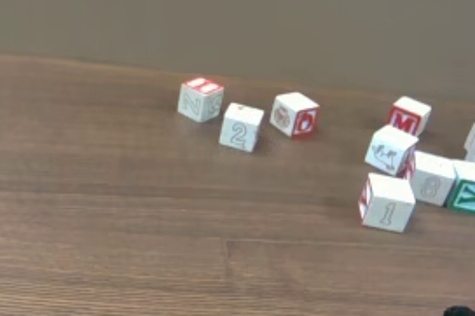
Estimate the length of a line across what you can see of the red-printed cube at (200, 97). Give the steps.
Physical size: about 4.1 cm
Edge pixels: (194, 121), (205, 79)
Apparent size = sqrt((205 - 194)^2 + (121 - 79)^2) = 43 px
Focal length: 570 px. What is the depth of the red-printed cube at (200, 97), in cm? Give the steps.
Depth = focal length * physical size / apparent size = 570 * 4.1 / 43 = 54.3 cm
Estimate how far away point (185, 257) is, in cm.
36.8
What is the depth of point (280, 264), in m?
0.37
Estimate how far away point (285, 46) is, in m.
0.62
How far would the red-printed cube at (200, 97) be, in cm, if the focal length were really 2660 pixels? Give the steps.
Depth = focal length * physical size / apparent size = 2660 * 4.1 / 43 = 253.6 cm
